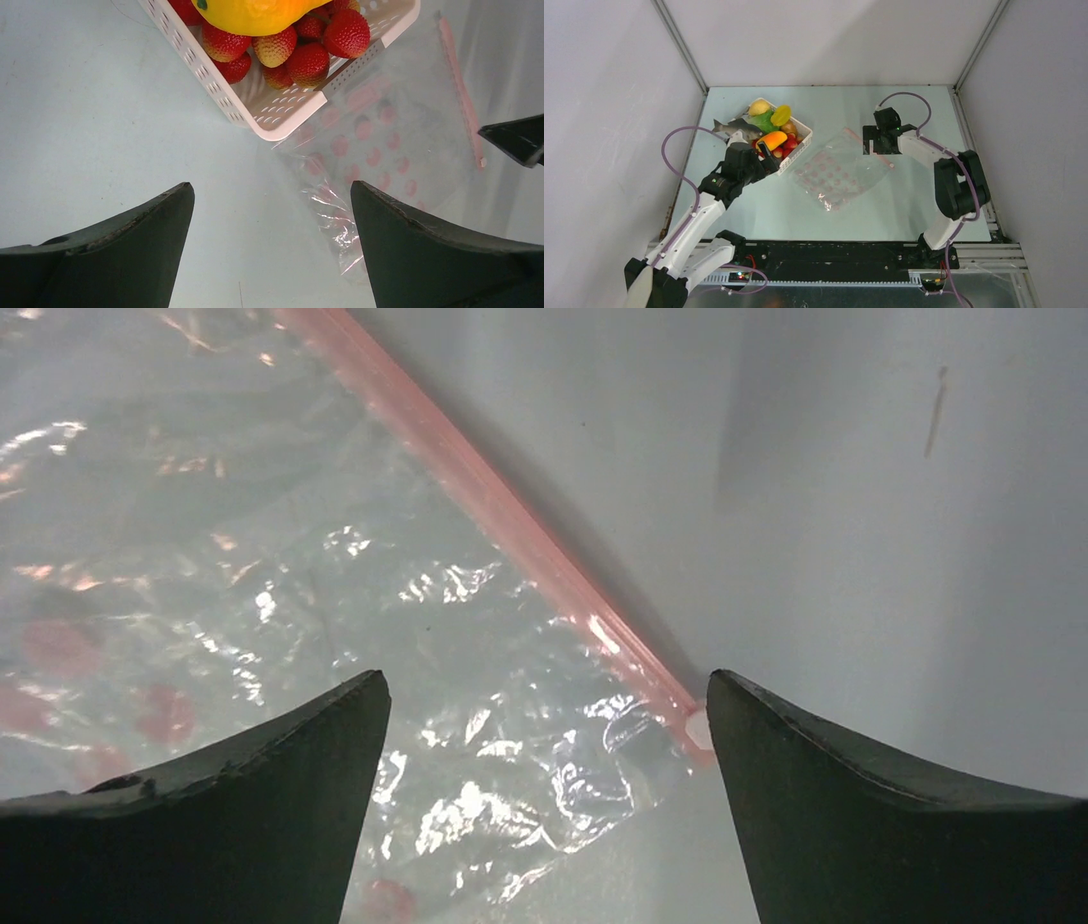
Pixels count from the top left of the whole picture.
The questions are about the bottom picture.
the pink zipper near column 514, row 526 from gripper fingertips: 2.3 inches
